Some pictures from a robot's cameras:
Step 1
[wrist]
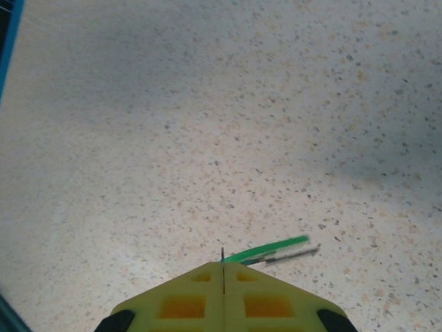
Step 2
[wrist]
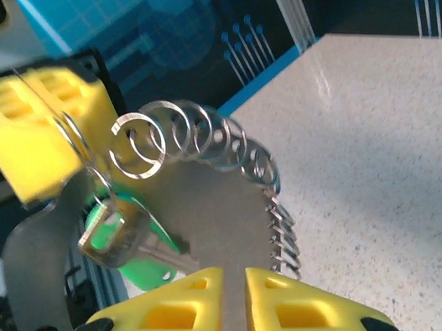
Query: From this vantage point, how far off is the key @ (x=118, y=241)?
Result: About 11.4 cm.
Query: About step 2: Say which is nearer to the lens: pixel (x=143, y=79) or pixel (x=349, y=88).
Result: Pixel (x=349, y=88).
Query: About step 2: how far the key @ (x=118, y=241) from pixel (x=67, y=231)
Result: About 1.7 cm.
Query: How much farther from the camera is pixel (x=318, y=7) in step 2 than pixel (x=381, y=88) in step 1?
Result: 59.6 cm.
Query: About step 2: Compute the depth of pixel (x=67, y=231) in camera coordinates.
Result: About 10.9 cm.
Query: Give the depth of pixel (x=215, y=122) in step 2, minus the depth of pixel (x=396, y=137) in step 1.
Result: -5.6 cm.
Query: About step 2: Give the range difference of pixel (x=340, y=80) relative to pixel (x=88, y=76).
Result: About 50.0 cm.
